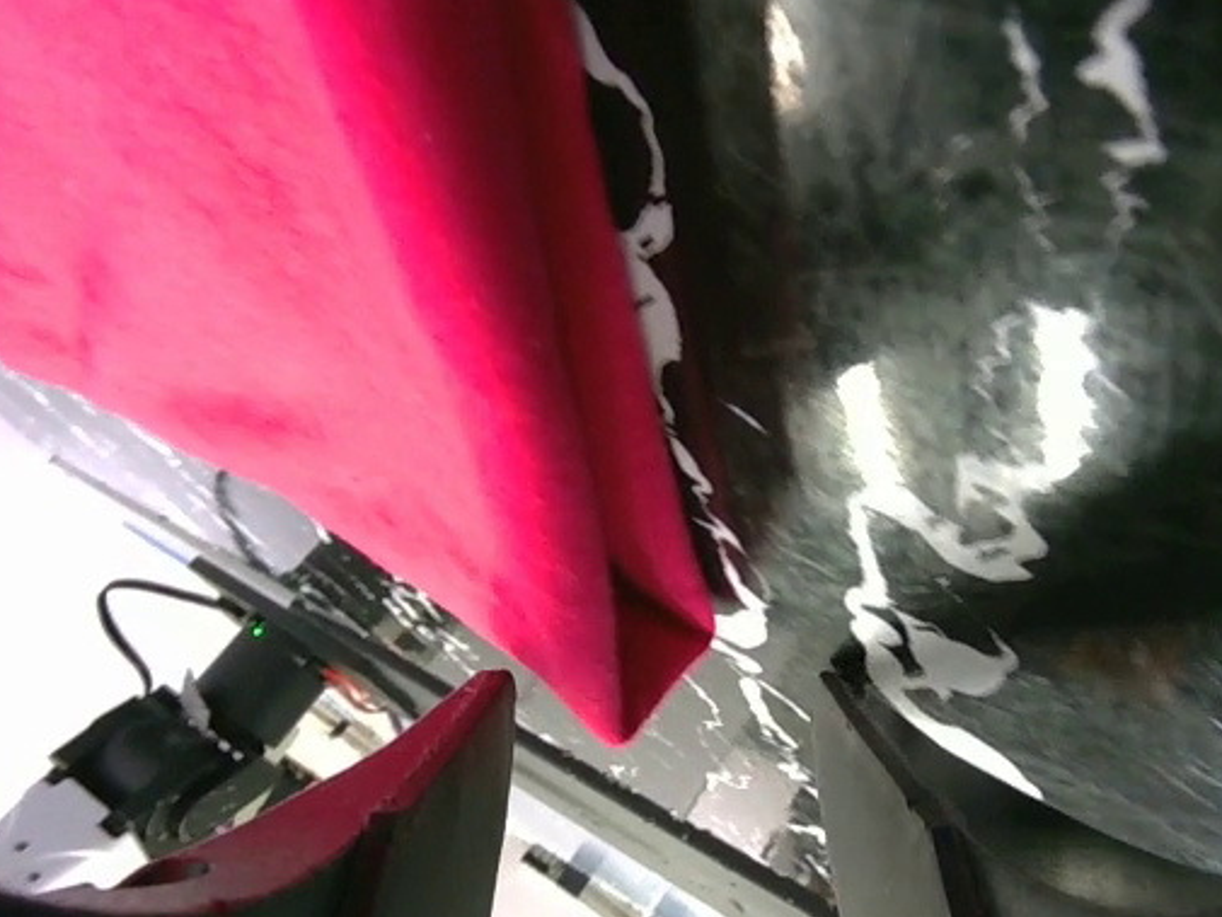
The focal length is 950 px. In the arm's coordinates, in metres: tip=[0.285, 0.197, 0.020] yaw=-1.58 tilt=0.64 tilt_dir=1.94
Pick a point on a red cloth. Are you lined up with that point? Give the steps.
Red cloth: at (284, 216)
Where the gripper would land if lowered straight down: (716, 612)
Error right in the picture ~ -0.047 m
Error up in the picture ~ 0.071 m
Picture right, in the arm's axes = (cos(yaw), sin(yaw)) = (cos(-1.58), sin(-1.58)) = (-0.009, -1.000)
Picture up, in the arm's axes = (-sin(yaw), cos(yaw)) = (1.000, -0.009)
Move = error right * picture right + error up * picture up = -0.047 * (-0.009, -1.000) + 0.071 * (1.000, -0.009) = (0.071, 0.046) m
Goal = tip + move = (0.285, 0.197) + (0.071, 0.046) = (0.356, 0.243) m
Length of the move = sqrt(0.071**2 + 0.046**2) = 0.085 m
Lined up (within 0.02 m)? 0.085 >= 0.02, so no
